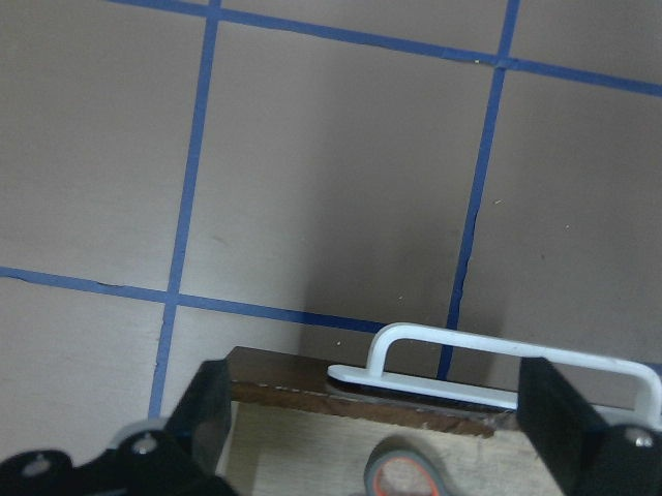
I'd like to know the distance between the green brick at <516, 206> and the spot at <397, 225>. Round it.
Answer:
not visible
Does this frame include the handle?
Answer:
yes
